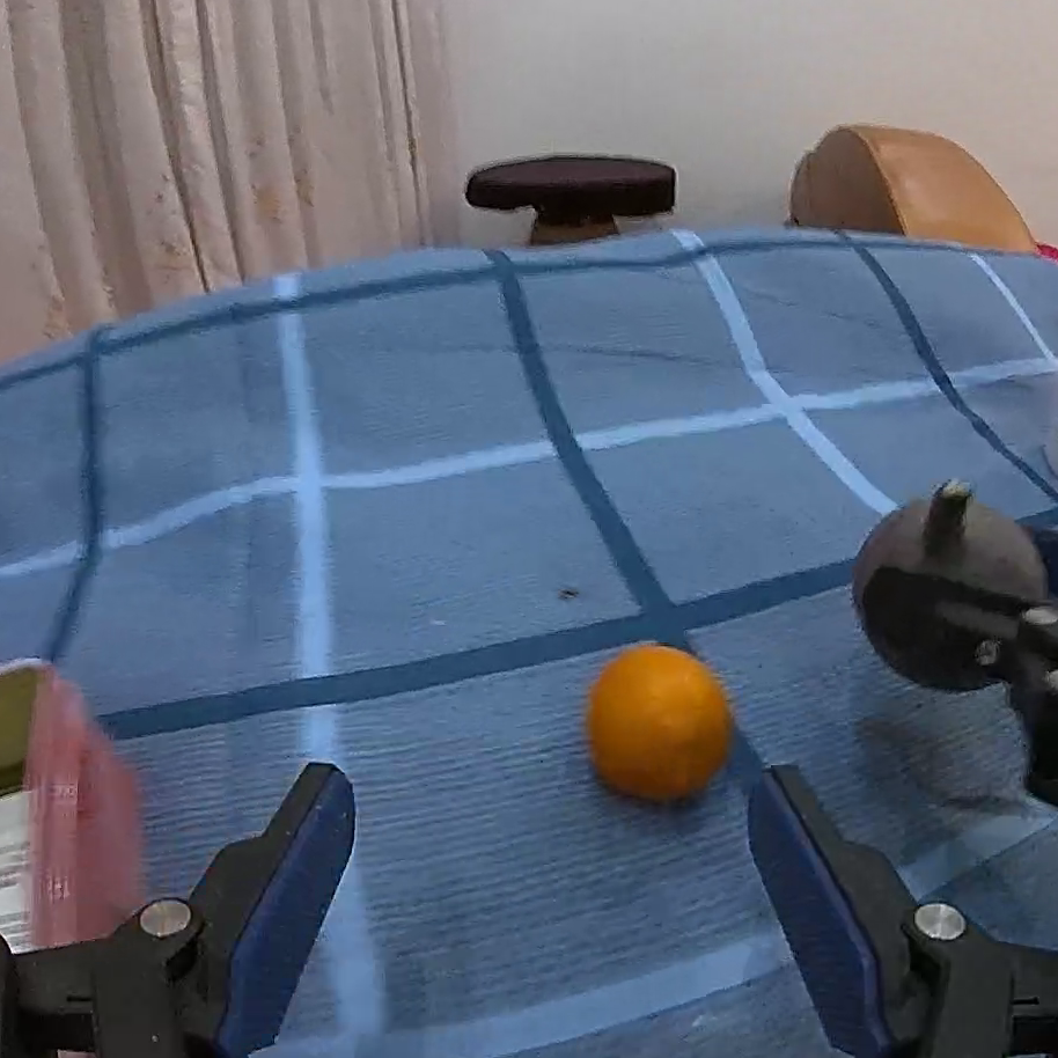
Input: To centre the blue checked cloth at x=362, y=516 in the photo, should the camera be panned right or left?
Output: left
Input: Want the blue checked cloth at x=362, y=516 farther from the image centre? Push it from which side, left or right?
Output: right
